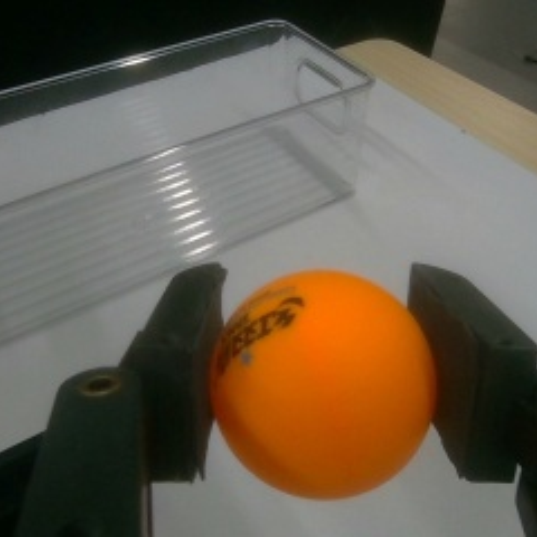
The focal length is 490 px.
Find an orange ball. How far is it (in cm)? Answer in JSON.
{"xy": [323, 385], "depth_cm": 7.0}
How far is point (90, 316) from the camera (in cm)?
24.2
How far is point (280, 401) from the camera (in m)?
0.070
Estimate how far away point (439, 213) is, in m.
0.289
